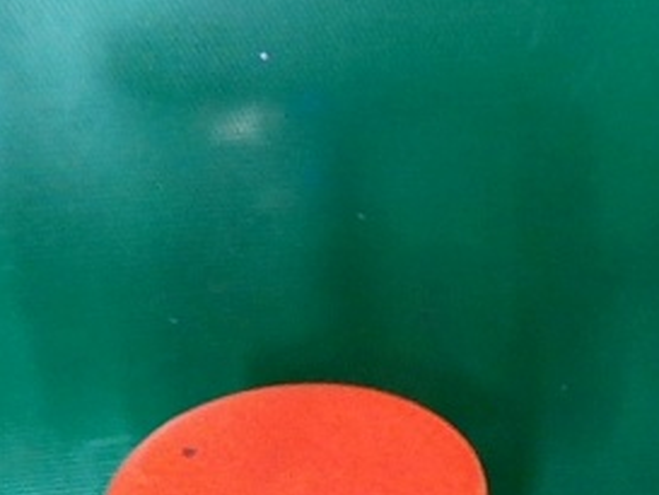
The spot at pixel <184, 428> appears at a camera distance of 0.125 m.
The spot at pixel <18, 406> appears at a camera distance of 0.163 m.
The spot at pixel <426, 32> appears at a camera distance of 0.148 m.
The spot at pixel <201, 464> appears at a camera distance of 0.117 m.
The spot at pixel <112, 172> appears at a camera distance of 0.153 m.
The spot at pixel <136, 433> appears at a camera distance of 0.164 m.
